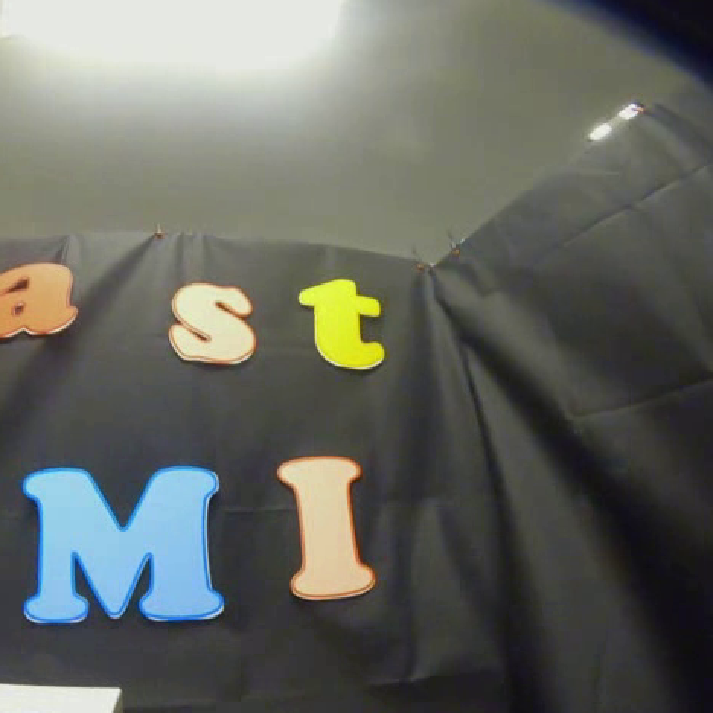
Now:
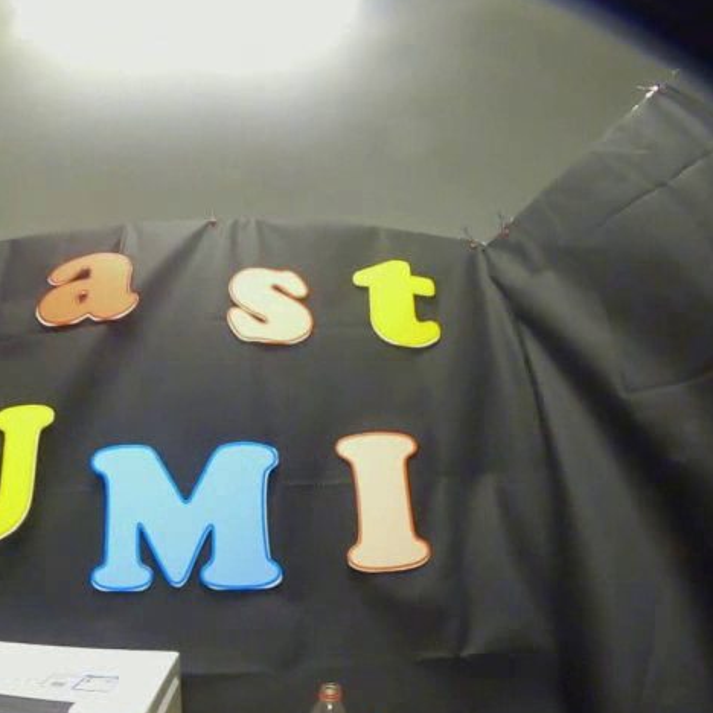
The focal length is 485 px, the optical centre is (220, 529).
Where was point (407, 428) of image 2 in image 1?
[351, 452]
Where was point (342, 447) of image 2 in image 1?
[284, 471]
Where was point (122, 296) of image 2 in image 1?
[61, 309]
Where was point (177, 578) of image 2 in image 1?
[114, 608]
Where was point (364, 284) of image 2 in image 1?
[310, 303]
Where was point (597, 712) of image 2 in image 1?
out of view
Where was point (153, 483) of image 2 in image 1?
[88, 509]
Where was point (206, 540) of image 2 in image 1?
[144, 569]
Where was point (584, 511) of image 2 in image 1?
[530, 533]
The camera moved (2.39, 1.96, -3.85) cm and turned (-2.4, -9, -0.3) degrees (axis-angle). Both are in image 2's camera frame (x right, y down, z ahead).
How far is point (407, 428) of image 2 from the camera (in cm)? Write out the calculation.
In image 1: (351, 452)
Lens distortion: too large to triangulate
Estimated depth: about 90.3 cm
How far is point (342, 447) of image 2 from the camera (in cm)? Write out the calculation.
In image 1: (284, 471)
Lens distortion: too large to triangulate
Estimated depth: about 90.3 cm
